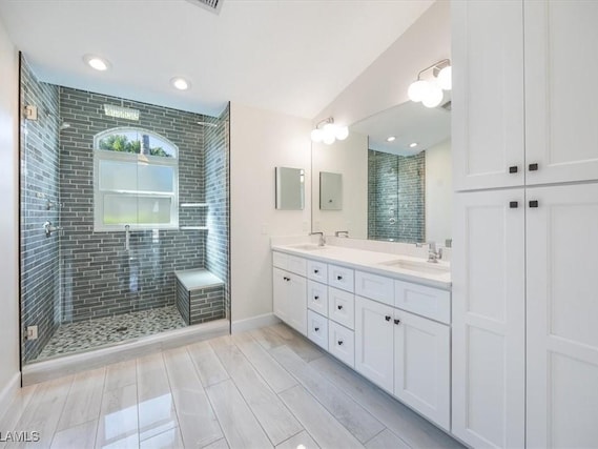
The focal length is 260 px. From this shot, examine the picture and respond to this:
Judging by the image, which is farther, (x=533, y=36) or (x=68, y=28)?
(x=68, y=28)

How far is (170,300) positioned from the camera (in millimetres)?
3535

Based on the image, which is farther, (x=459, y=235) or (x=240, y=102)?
(x=240, y=102)

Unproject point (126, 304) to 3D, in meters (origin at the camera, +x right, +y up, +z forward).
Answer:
(-2.15, -0.99, 3.30)

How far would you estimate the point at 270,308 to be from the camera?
3037mm

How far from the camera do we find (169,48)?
2118 millimetres

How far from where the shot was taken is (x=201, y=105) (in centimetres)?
288

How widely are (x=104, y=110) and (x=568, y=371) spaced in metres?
4.33

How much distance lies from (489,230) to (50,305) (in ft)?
12.2

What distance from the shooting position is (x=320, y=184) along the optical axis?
3174 millimetres

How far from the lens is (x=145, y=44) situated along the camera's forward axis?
2050 mm

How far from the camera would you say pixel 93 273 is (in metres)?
3.12

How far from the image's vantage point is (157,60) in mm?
2200

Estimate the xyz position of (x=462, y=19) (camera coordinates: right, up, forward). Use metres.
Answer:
(0.83, 1.04, 1.32)

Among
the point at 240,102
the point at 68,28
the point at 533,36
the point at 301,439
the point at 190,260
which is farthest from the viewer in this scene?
the point at 190,260

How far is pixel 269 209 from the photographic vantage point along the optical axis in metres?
3.00

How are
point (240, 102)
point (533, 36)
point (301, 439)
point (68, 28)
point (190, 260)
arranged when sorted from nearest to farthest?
point (533, 36) < point (301, 439) < point (68, 28) < point (240, 102) < point (190, 260)

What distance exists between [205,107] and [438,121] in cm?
236

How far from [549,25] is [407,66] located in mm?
1253

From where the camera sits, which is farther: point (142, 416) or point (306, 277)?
point (306, 277)

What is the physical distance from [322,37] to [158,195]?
8.84 feet

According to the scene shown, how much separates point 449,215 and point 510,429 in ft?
4.07

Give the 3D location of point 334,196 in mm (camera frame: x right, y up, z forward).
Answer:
(414, 330, 3035)
